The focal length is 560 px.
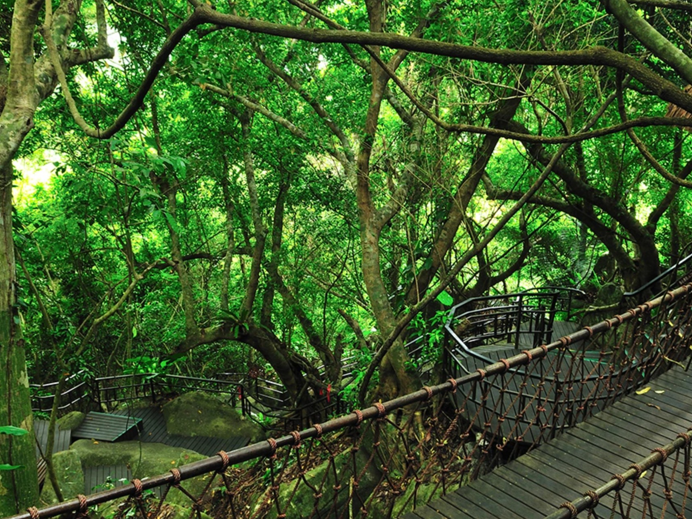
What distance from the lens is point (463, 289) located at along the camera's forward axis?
1408 centimetres

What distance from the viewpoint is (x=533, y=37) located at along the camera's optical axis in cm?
779

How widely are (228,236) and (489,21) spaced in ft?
25.6

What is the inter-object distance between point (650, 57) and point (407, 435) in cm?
820

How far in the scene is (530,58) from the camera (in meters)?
2.35

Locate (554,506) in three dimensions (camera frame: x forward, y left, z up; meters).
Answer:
(4.10, -1.54, -1.83)

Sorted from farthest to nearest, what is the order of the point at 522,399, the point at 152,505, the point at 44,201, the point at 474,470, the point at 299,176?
the point at 44,201 > the point at 299,176 > the point at 152,505 > the point at 522,399 > the point at 474,470

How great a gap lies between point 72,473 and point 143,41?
724cm

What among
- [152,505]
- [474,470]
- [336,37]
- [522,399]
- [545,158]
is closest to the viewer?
[336,37]

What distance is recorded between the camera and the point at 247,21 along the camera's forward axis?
274 centimetres

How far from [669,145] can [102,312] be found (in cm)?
1385

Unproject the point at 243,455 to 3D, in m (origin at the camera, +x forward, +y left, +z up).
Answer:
(3.41, 0.62, -1.19)

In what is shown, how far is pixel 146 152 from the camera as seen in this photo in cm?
484

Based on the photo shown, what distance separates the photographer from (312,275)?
1361cm

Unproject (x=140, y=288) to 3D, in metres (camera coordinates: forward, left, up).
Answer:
(16.21, 5.86, -0.84)

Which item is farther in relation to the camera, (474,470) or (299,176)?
(299,176)

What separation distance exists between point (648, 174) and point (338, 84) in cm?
741

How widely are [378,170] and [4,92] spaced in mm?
7085

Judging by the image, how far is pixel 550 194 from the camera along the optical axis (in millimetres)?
12923

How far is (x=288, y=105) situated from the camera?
10.7 m

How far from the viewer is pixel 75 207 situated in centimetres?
1082

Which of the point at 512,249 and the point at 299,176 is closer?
the point at 299,176

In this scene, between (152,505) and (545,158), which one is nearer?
(152,505)
